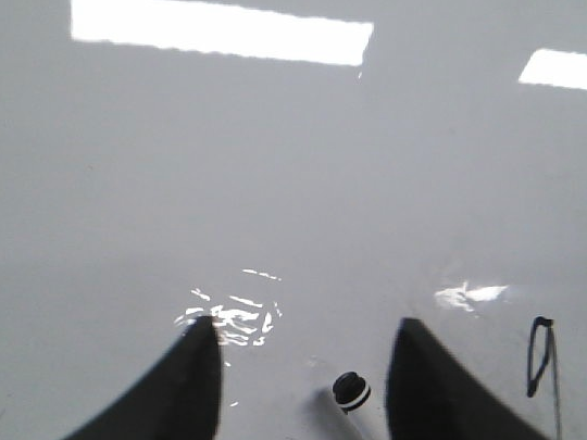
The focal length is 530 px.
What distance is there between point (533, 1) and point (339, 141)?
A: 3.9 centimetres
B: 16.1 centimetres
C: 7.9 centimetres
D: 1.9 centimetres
B
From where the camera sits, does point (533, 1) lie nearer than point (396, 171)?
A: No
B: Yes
A
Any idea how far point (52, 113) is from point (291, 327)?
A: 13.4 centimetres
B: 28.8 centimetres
A
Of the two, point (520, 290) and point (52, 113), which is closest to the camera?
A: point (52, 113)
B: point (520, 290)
A
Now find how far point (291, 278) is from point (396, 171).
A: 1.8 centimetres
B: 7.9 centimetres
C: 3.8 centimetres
B
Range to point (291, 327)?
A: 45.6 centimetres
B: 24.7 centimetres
B
